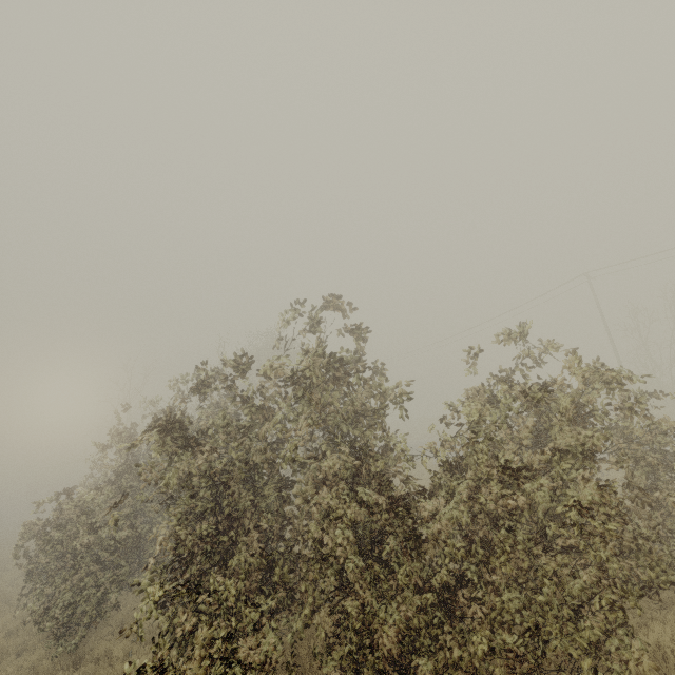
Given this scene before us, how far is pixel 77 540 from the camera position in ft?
32.0

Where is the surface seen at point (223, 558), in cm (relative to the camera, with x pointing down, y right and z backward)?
(427, -221, -652)

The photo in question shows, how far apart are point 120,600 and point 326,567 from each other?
10742 mm

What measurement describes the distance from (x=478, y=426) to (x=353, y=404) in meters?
2.51

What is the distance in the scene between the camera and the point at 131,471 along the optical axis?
1155 cm

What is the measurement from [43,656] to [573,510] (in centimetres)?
1355

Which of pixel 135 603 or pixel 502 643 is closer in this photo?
pixel 502 643

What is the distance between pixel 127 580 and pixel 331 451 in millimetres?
7837

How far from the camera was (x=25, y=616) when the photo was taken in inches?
468

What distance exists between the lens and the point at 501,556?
16.3ft

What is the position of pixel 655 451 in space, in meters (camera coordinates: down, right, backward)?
(2.43, 6.75, -7.16)

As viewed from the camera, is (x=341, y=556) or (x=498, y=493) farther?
(x=341, y=556)

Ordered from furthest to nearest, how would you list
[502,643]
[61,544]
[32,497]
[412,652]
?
[32,497]
[61,544]
[412,652]
[502,643]

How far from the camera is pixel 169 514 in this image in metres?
6.88

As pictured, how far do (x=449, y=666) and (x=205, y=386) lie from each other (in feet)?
21.3

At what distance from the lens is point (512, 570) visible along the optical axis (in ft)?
15.8

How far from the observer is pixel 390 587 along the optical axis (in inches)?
213

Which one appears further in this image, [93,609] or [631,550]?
[93,609]

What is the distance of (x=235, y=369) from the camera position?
7184 millimetres

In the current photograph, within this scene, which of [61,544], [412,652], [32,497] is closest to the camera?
[412,652]
